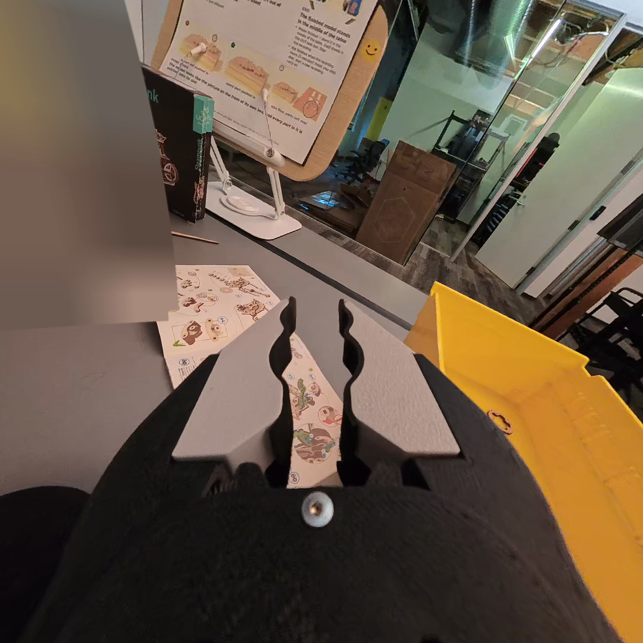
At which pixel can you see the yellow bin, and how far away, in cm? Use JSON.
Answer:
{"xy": [556, 400], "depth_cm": 34.0}

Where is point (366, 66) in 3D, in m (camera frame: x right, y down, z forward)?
(0.060, -0.340, 0.360)

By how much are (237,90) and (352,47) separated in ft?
0.576

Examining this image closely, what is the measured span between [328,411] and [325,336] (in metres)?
0.110

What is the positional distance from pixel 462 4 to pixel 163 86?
242.98 inches

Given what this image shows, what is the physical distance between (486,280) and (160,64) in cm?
399.8

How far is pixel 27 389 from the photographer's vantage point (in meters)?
0.189

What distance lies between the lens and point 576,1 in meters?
2.301

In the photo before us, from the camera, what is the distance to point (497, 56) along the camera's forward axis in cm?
414.5

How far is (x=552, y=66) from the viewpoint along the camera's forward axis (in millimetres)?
3448

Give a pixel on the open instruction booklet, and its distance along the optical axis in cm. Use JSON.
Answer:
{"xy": [222, 299], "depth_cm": 31.6}

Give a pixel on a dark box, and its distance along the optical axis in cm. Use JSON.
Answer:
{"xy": [181, 149], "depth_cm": 38.2}

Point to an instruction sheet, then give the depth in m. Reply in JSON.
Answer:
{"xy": [264, 69], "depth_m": 0.392}

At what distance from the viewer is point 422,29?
460.6cm

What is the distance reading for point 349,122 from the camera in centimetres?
37.9

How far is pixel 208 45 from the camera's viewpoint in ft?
1.332

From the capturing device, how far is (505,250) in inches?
150.64

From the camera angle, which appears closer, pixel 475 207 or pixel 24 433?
pixel 24 433

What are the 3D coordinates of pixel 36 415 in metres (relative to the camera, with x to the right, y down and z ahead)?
(-0.191, 0.062, 0.180)

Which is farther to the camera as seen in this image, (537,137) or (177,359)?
(537,137)

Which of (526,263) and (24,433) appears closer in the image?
(24,433)
